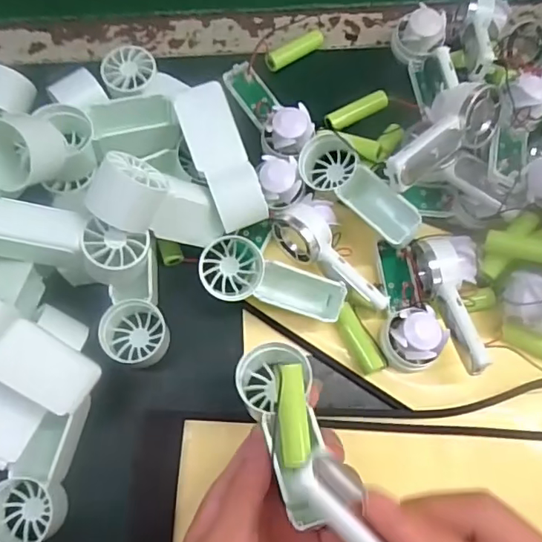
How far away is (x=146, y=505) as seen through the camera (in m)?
0.33

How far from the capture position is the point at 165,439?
336 millimetres

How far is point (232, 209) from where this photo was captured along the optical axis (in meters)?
0.34

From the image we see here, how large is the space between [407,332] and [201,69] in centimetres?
26.9

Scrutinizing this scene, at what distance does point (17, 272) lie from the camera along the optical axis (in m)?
0.32

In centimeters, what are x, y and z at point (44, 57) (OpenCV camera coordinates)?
(-18.2, -17.2, 42.3)

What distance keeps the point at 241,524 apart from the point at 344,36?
37.3 centimetres

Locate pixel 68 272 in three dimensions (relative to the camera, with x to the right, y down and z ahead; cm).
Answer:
(-13.2, 0.1, 34.3)

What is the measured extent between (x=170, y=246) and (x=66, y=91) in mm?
131

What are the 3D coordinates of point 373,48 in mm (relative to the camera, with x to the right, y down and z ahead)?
(84, -183, 431)

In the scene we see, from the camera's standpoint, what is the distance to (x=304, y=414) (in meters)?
0.27

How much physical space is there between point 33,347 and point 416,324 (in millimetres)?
225

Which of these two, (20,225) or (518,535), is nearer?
(518,535)

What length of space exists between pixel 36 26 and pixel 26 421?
319mm

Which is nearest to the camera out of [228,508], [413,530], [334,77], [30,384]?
[413,530]

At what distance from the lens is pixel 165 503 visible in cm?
32.6

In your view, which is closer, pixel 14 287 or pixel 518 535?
pixel 518 535

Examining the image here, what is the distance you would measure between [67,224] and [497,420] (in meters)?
0.30

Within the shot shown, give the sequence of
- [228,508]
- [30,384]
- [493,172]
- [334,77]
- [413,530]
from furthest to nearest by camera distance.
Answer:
[334,77]
[493,172]
[30,384]
[228,508]
[413,530]

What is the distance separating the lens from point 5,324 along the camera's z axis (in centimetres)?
27.9

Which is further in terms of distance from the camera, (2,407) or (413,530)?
(2,407)

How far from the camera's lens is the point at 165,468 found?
33.2 centimetres

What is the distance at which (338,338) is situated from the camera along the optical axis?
0.35 m
